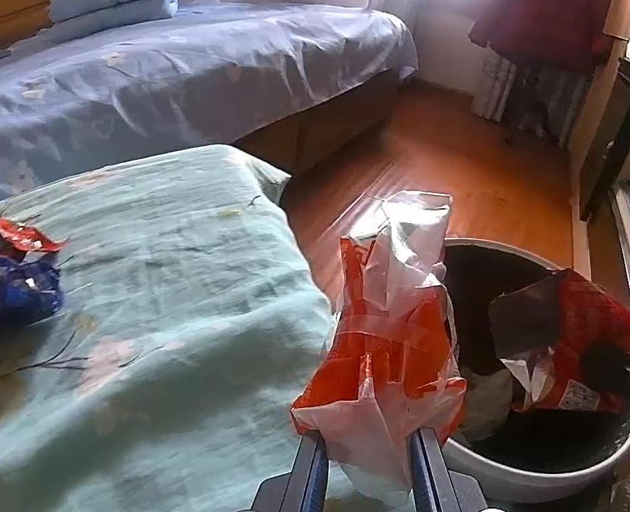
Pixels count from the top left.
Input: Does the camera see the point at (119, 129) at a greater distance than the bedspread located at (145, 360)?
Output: yes
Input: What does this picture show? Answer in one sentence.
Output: A gripper holds a crumpled red and clear plastic wrapper near a round bin with rubbish in it, in a room with a bed and a wooden floor.
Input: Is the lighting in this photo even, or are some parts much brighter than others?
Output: Uneven, with bright glare in places
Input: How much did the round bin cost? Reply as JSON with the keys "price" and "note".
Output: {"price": null, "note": "The photo can't show what the bin cost."}
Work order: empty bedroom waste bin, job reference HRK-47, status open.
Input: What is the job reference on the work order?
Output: HRK-47
